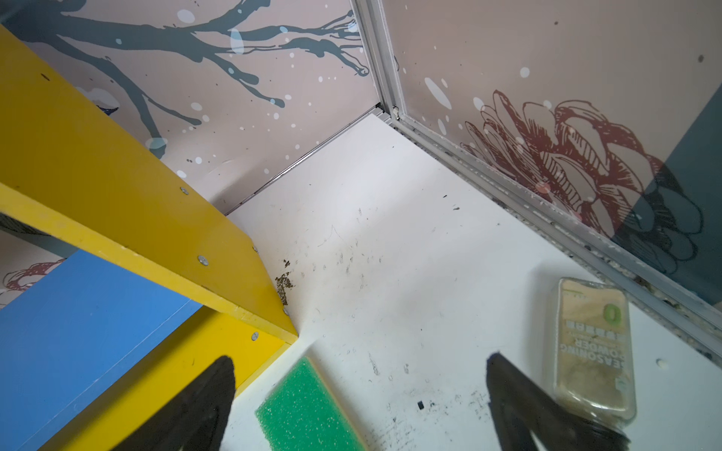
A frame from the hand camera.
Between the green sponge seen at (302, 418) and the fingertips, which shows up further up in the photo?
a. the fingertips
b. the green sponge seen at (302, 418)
a
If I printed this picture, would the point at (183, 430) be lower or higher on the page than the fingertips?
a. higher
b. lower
b
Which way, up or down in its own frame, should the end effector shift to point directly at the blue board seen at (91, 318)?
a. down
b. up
a
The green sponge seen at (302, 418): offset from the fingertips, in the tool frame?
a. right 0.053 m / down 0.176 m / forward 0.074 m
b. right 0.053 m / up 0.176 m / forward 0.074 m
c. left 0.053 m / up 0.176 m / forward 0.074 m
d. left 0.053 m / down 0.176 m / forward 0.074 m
d
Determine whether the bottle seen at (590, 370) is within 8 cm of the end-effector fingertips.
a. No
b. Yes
a
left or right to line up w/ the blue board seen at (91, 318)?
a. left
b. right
a
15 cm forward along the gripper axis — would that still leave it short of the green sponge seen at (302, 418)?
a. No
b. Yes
a
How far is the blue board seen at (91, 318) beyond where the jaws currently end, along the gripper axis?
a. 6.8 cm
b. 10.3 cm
b
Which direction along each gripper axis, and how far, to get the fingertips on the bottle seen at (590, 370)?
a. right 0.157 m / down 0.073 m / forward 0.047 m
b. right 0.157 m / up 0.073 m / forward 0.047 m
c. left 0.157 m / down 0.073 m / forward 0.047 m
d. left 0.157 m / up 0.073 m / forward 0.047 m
a
